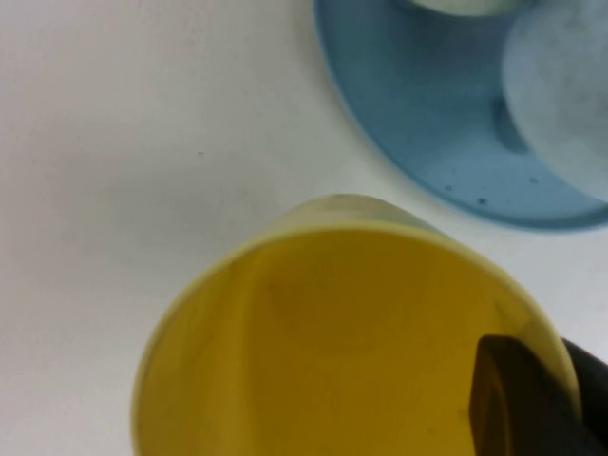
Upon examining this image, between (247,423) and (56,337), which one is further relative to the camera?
(56,337)

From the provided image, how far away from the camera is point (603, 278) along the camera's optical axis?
0.26 meters

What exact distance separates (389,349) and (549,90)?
0.09 m

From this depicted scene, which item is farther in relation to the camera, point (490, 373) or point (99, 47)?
point (99, 47)

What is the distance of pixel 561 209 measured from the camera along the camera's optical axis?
25.3 cm

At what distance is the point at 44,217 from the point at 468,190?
0.17 m

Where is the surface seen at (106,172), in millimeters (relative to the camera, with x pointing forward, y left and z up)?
(230, 77, 25)

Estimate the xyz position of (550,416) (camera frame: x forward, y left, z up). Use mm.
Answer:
(80, -35, -25)

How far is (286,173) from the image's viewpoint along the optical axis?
0.24 m

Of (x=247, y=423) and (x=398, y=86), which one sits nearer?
(x=247, y=423)

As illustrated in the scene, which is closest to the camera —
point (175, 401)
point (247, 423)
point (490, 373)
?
point (490, 373)

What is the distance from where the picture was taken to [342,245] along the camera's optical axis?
0.667 feet

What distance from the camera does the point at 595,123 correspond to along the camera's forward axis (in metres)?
0.16

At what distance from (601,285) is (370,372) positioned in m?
0.14

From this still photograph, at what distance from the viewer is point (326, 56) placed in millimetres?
240

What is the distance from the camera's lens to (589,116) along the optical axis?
163 millimetres

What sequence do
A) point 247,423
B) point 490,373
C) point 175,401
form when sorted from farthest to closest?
point 247,423, point 175,401, point 490,373

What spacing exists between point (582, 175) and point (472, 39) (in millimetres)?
96

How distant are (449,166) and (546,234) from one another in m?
0.05

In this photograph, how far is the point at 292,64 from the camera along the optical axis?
246mm

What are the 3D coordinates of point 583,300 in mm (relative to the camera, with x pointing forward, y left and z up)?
(256, -125, -29)

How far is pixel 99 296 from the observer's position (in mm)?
225

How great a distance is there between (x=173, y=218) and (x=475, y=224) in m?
0.13
